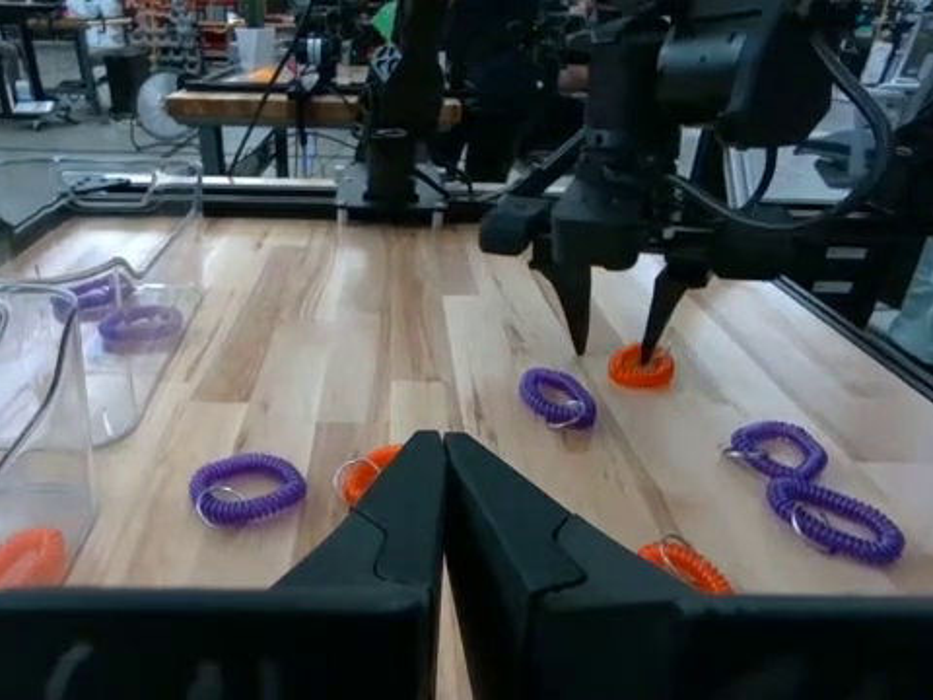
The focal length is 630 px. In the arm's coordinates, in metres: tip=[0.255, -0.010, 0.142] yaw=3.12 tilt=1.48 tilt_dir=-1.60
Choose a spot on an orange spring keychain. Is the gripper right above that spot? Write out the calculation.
Orange spring keychain: at (696, 564)
Where the gripper would land: below the image
Error right in the image: about 0.123 m
Error up in the image: about 0.114 m
Image right, in the arm's axes = (cos(yaw), sin(yaw)) = (cos(3.12), sin(3.12)) = (-1.000, 0.022)
Image up, in the arm's axes = (-sin(yaw), cos(yaw)) = (-0.022, -1.000)
Move = error right * image right + error up * image up = 0.123 * (-1.000, 0.022) + 0.114 * (-0.022, -1.000) = (-0.126, -0.111) m
Goal = tip + move = (0.255, -0.010) + (-0.126, -0.111) = (0.129, -0.121) m
Distance to move = sqrt((-0.126)^2 + (-0.111)^2) = 0.168 m
Lined up (within 0.02 m)? 0.168 >= 0.02, so no
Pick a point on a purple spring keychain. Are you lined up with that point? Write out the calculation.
Purple spring keychain: at (226, 514)
Where the gripper would land: below the image
Error right in the image: about -0.086 m
Error up in the image: about 0.142 m
Image right, in the arm's axes = (cos(yaw), sin(yaw)) = (cos(3.12), sin(3.12)) = (-1.000, 0.022)
Image up, in the arm's axes = (-sin(yaw), cos(yaw)) = (-0.022, -1.000)
Move = error right * image right + error up * image up = -0.086 * (-1.000, 0.022) + 0.142 * (-0.022, -1.000) = (0.083, -0.144) m
Goal = tip + move = (0.255, -0.010) + (0.083, -0.144) = (0.338, -0.154) m
Distance to move = sqrt(0.083^2 + (-0.144)^2) = 0.166 m
Lined up (within 0.02 m)? 0.166 >= 0.02, so no
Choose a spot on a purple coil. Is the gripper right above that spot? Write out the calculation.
Purple coil: at (792, 494)
Where the gripper would land: below the image
Error right in the image: about 0.195 m
Error up in the image: about 0.167 m
Image right, in the arm's axes = (cos(yaw), sin(yaw)) = (cos(3.12), sin(3.12)) = (-1.000, 0.022)
Image up, in the arm's axes = (-sin(yaw), cos(yaw)) = (-0.022, -1.000)
Move = error right * image right + error up * image up = 0.195 * (-1.000, 0.022) + 0.167 * (-0.022, -1.000) = (-0.199, -0.163) m
Goal = tip + move = (0.255, -0.010) + (-0.199, -0.163) = (0.056, -0.173) m
Distance to move = sqrt((-0.199)^2 + (-0.163)^2) = 0.257 m
Lined up (within 0.02 m)? 0.257 >= 0.02, so no
